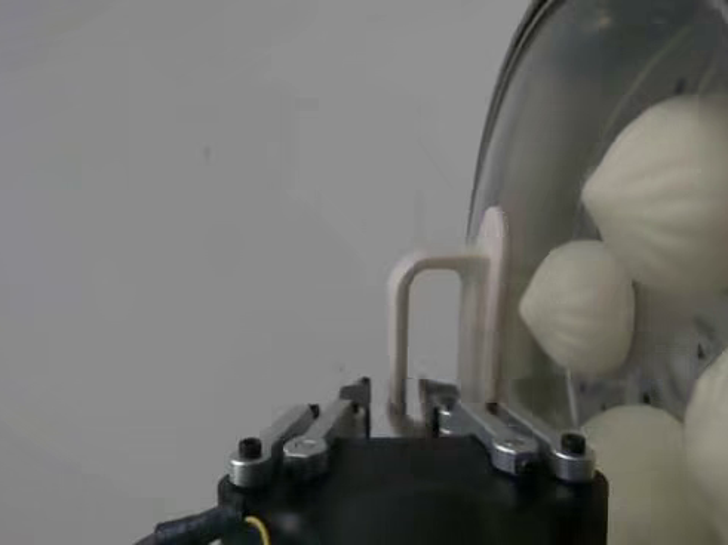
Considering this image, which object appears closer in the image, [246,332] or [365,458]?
[365,458]

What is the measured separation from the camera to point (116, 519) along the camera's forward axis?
1.781 feet

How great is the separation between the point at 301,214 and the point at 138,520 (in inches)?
15.39

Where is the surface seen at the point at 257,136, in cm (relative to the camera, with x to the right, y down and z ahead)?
(-10.9, -13.8, 50.0)

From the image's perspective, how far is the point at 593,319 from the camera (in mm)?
259

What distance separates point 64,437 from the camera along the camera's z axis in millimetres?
532

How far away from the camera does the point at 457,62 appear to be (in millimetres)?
493

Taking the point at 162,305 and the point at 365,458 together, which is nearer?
the point at 365,458

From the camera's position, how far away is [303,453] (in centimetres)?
15.3

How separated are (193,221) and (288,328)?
14.8 centimetres

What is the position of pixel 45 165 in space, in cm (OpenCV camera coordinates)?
(-33.1, -11.1, 50.8)

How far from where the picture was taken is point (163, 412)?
0.530 m

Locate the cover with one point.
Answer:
[632,222]

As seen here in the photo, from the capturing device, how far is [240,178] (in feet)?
1.653

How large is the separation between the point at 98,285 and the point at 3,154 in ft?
0.540

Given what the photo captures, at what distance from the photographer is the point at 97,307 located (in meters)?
0.520

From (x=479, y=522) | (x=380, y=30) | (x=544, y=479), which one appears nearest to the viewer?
(x=479, y=522)

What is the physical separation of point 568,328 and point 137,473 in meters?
0.491
